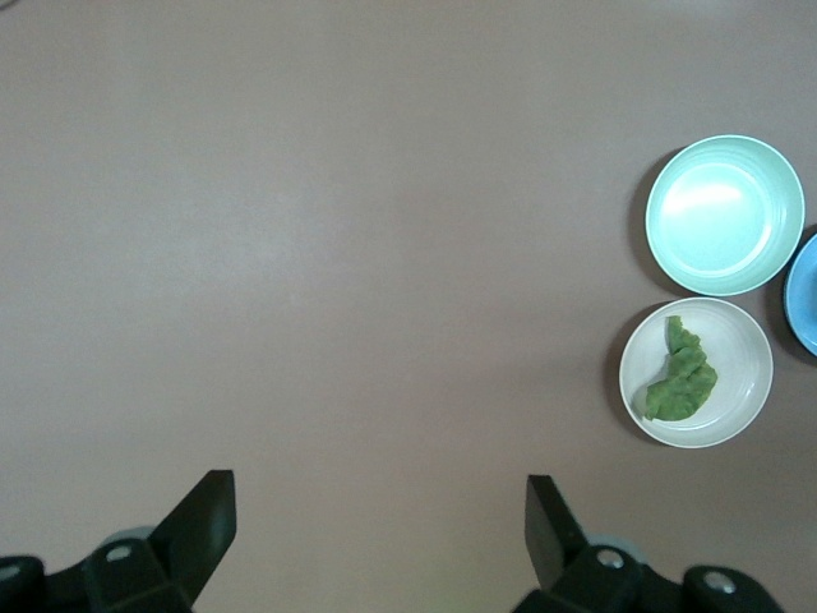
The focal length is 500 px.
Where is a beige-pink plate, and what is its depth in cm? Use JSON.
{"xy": [741, 369], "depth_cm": 64.7}
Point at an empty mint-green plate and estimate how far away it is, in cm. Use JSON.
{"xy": [723, 215], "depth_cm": 63.2}
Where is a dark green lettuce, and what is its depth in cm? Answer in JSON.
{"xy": [681, 374], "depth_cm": 63.4}
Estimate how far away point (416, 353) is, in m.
0.65
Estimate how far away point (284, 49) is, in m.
0.61
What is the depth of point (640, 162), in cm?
63.0
